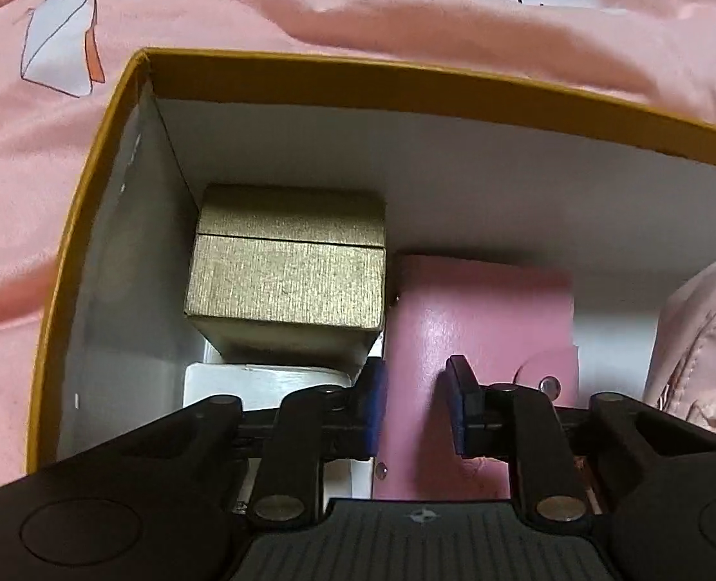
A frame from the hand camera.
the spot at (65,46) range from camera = 6.8 inches
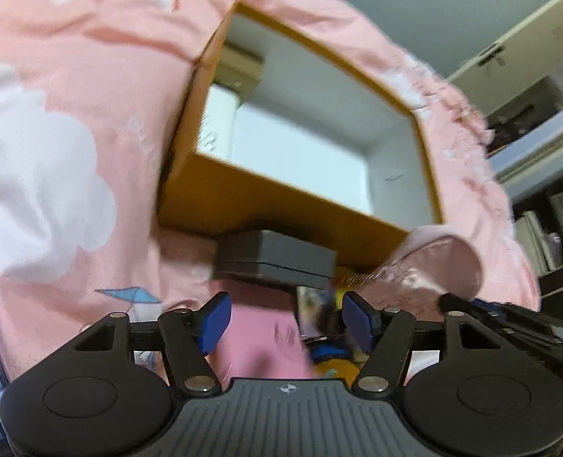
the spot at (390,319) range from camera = 3.7 inches
